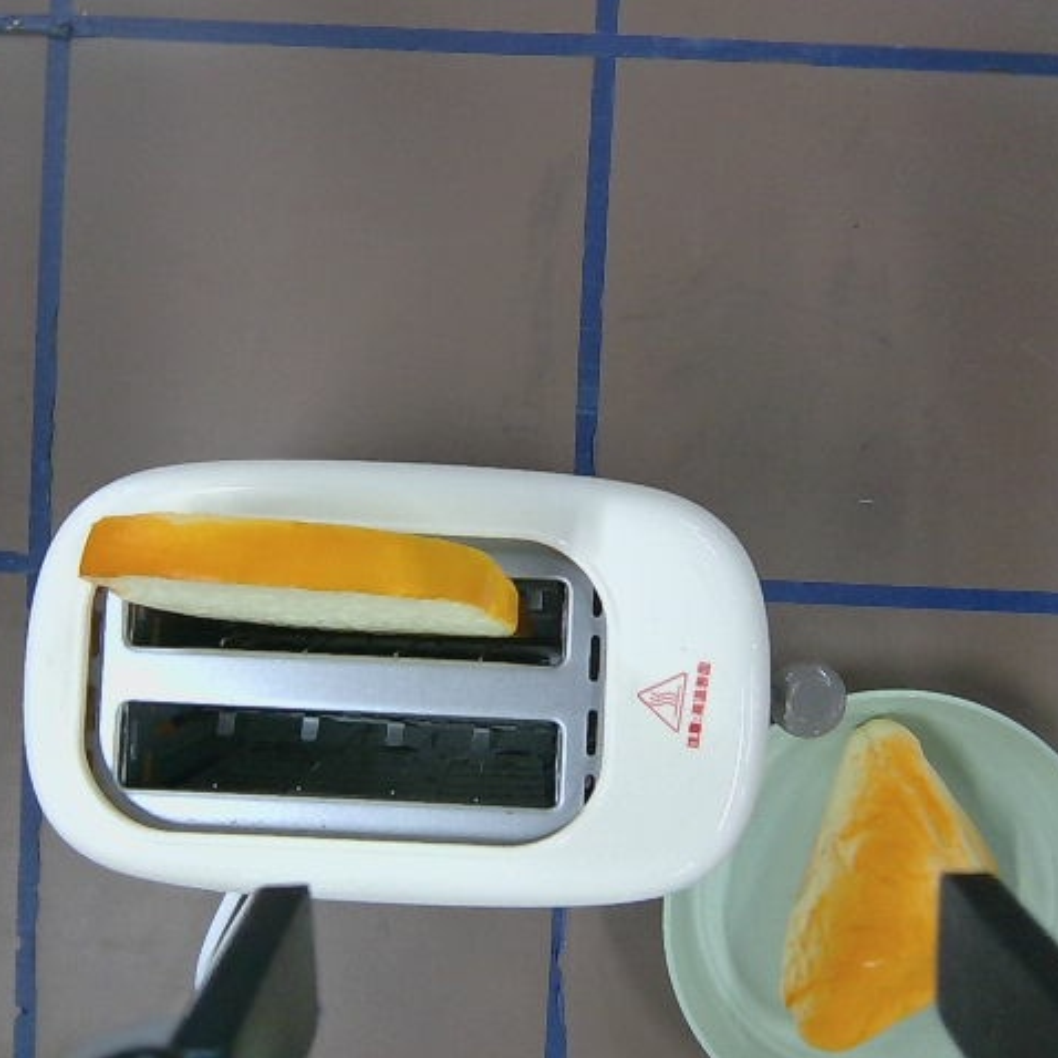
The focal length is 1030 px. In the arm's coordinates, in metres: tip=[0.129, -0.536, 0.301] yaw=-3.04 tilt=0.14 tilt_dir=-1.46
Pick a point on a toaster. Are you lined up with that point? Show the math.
Toaster: at (569, 760)
Spot straight below the gripper: (586, 739)
Error right in the picture ≈ -0.005 m
Error up in the picture ≈ -0.006 m
Picture right, in the arm's axes = (cos(yaw), sin(yaw)) = (cos(-3.04), sin(-3.04)) = (-0.995, -0.101)
Picture up, in the arm's axes = (-sin(yaw), cos(yaw)) = (0.101, -0.995)
Move = error right × picture right + error up × picture up = -0.005 × (-0.995, -0.101) + (-0.006) × (0.101, -0.995) = (0.004, 0.006) m
New position = tip + move = (0.129, -0.536) + (0.004, 0.006) = (0.133, -0.530) m
Length of the move = √(0.004² + 0.006²) = 0.007 m
Lined up (within 0.02 m)? 0.007 < 0.02, so yes
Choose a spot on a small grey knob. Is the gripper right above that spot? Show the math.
Small grey knob: at (811, 696)
Spot straight below the gripper: (586, 739)
Error right in the picture ≈ 0.072 m
Error up in the picture ≈ 0.008 m
Picture right, in the arm's axes = (cos(yaw), sin(yaw)) = (cos(-3.04), sin(-3.04)) = (-0.995, -0.101)
Picture up, in the arm's axes = (-sin(yaw), cos(yaw)) = (0.101, -0.995)
Move = error right × picture right + error up × picture up = 0.072 × (-0.995, -0.101) + 0.008 × (0.101, -0.995) = (-0.071, -0.015) m
New position = tip + move = (0.129, -0.536) + (-0.071, -0.015) = (0.058, -0.551) m
Length of the move = √((-0.071)² + (-0.015)²) = 0.073 m
Lined up (within 0.02 m)? 0.073 ≥ 0.02, so no
